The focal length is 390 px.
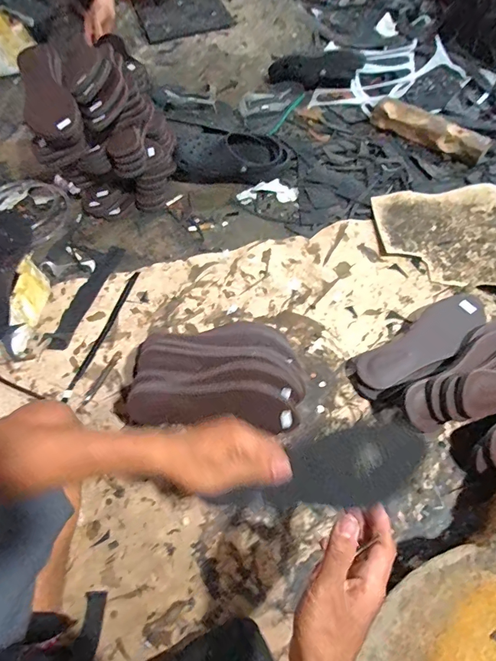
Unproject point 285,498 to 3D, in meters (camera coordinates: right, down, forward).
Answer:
(0.054, 0.243, 0.564)

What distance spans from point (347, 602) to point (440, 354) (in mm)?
418

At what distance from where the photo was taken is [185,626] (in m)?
0.50

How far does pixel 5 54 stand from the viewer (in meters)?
1.13

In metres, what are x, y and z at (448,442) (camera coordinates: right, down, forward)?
(0.306, 0.171, 0.594)

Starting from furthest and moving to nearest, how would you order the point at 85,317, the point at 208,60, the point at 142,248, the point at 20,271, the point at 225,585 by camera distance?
the point at 208,60 → the point at 142,248 → the point at 85,317 → the point at 20,271 → the point at 225,585

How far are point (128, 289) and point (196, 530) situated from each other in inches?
17.94

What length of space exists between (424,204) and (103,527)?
0.82 metres

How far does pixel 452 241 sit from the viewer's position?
75.3 centimetres

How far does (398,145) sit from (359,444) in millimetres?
682

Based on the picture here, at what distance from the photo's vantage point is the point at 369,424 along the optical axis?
61.3 centimetres

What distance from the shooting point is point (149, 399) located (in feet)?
1.80

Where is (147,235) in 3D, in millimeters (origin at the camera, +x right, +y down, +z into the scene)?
(-219, -206, 847)

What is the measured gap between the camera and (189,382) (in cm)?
55.3

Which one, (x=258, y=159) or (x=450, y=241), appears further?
(x=258, y=159)

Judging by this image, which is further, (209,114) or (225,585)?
(209,114)

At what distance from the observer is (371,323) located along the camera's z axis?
0.70m

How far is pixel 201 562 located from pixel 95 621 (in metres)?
0.15

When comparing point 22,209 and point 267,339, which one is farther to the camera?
point 22,209

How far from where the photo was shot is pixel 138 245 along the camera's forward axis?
833 millimetres

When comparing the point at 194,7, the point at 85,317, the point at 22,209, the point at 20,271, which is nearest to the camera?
the point at 20,271

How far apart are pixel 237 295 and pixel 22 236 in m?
0.39

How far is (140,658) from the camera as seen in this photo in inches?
19.25
